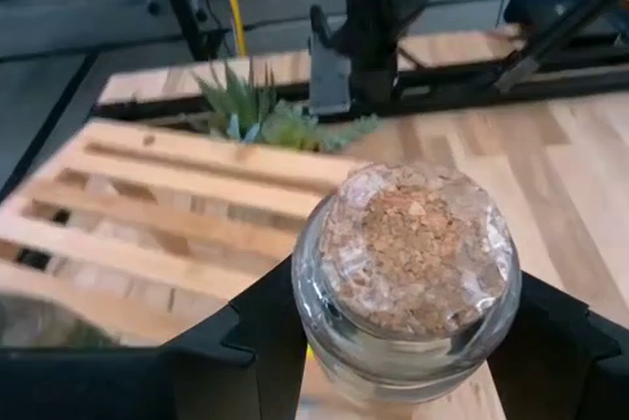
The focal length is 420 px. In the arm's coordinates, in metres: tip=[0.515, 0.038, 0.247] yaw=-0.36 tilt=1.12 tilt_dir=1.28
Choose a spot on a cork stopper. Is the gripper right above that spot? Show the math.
Cork stopper: at (406, 278)
Going straight down, the gripper lands at: (384, 278)
Gap right in the picture ≈ 0.005 m
Gap up in the picture ≈ -0.024 m
Picture right, in the arm's axes = (cos(yaw), sin(yaw)) = (cos(-0.36), sin(-0.36)) = (0.936, -0.352)
Picture up, in the arm's axes = (-sin(yaw), cos(yaw)) = (0.352, 0.936)
Move = gap right × picture right + gap up × picture up = 0.005 × (0.936, -0.352) + (-0.024) × (0.352, 0.936) = (-0.004, -0.024) m
New position = tip + move = (0.515, 0.038) + (-0.004, -0.024) = (0.511, 0.014) m
Length of the move = √((-0.004)² + (-0.024)²) = 0.024 m
Lined up (within 0.02 m)? 0.024 ≥ 0.02, so no
